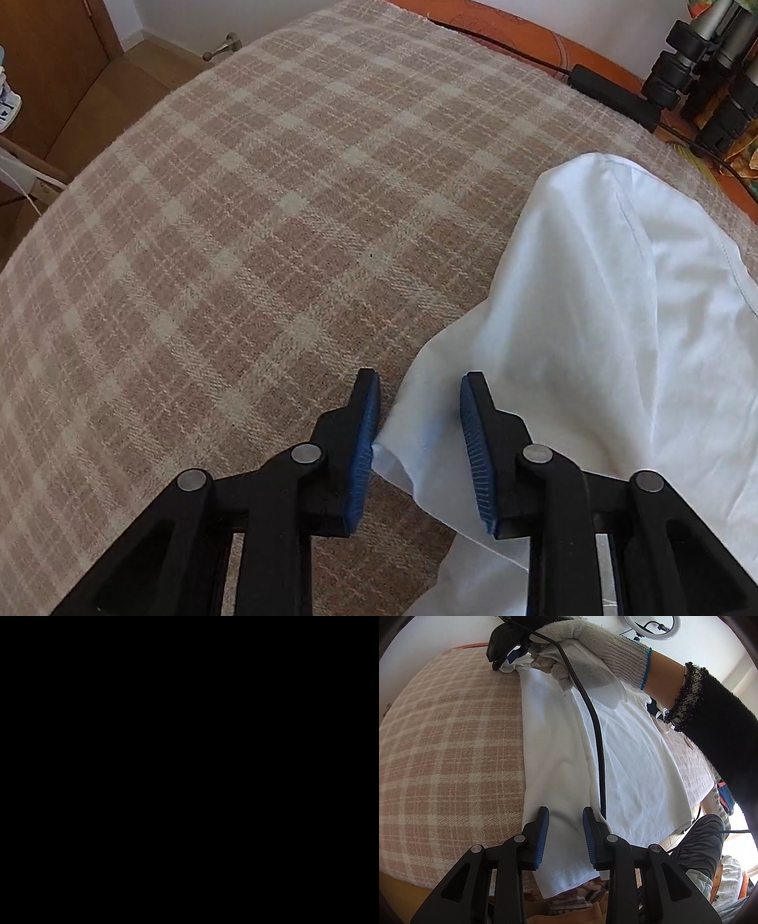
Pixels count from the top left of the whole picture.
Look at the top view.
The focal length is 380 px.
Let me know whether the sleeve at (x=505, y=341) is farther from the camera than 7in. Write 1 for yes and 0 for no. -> 0
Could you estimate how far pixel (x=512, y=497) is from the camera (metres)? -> Looks like 0.068m.
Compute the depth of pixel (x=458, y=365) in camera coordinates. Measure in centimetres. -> That's 11.6cm.
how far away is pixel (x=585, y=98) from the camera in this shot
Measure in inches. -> Depth: 7.1in.
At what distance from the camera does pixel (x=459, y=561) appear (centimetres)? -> Depth: 9.6cm.
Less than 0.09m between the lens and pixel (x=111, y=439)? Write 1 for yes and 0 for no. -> 0
